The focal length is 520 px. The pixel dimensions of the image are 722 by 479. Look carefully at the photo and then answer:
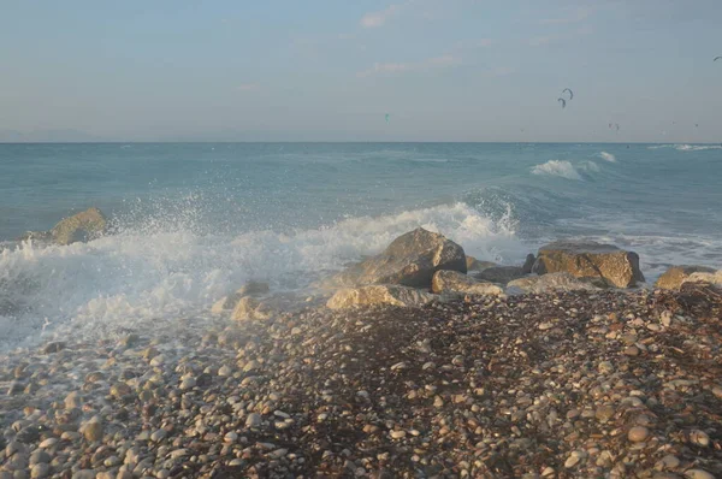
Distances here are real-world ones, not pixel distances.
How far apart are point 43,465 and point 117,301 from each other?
14.9 ft

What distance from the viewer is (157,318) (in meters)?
8.30

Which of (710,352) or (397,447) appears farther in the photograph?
(710,352)

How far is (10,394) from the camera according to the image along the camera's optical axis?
5758 millimetres

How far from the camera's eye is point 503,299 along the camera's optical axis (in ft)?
25.7

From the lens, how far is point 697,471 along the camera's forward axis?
11.5 feet

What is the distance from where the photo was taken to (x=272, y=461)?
430 centimetres

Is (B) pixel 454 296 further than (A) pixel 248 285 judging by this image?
No

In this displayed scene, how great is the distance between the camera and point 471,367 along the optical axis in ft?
18.6

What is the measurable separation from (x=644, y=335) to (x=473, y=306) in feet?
7.75

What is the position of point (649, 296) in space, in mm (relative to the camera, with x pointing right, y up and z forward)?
(4070, -807, 7312)

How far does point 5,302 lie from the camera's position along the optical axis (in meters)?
8.95

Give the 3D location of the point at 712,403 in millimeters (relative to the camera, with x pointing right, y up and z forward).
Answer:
(2961, -1382, 4355)

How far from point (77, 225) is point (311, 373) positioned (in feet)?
42.5

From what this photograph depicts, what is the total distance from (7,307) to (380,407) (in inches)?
287

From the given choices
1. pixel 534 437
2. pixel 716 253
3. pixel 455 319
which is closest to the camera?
pixel 534 437

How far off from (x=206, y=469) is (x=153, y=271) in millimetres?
7033

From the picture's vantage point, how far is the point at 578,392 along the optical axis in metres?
4.89

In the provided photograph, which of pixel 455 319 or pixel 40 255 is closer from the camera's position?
pixel 455 319

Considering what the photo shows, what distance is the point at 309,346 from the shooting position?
6699 millimetres

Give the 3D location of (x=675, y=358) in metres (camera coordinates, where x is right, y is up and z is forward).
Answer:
(3.19, -1.20, 5.25)

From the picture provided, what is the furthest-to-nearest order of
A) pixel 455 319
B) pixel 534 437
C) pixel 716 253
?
pixel 716 253
pixel 455 319
pixel 534 437

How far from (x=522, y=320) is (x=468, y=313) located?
0.77 metres
